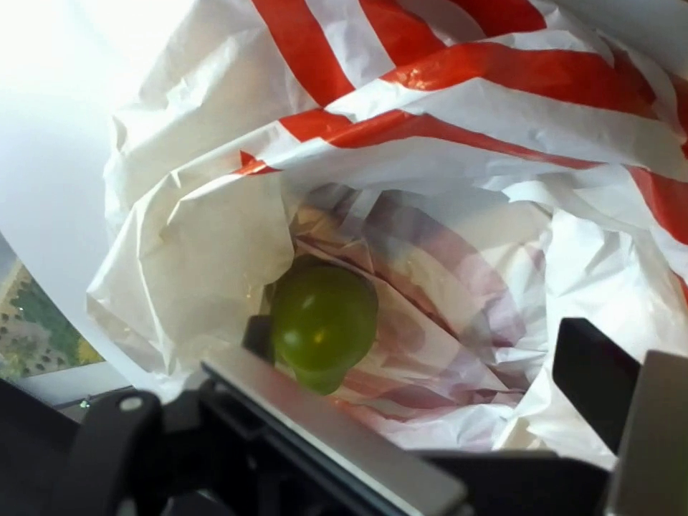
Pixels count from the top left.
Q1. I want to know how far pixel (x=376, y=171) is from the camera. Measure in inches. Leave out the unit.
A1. 9.3

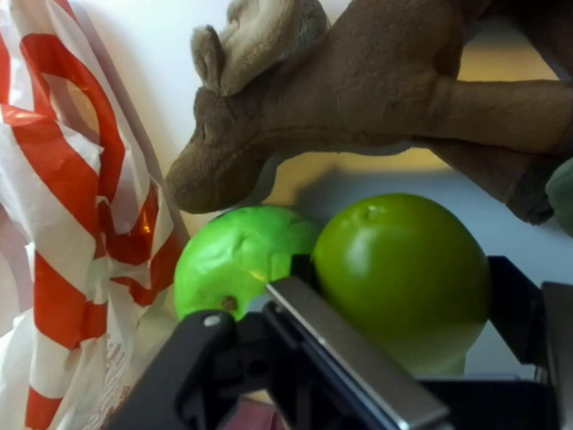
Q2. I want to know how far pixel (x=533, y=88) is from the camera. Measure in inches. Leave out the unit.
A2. 6.4

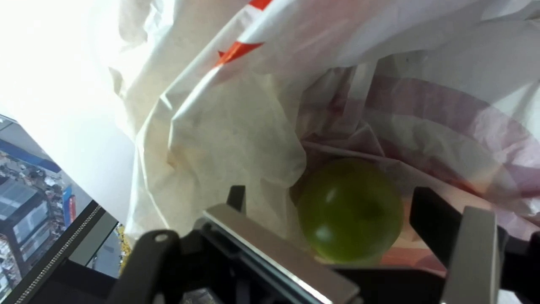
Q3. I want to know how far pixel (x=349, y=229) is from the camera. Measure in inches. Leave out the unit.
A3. 6.8

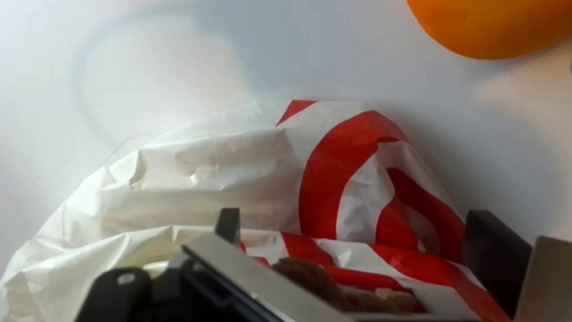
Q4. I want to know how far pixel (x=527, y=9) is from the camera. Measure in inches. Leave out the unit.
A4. 6.1

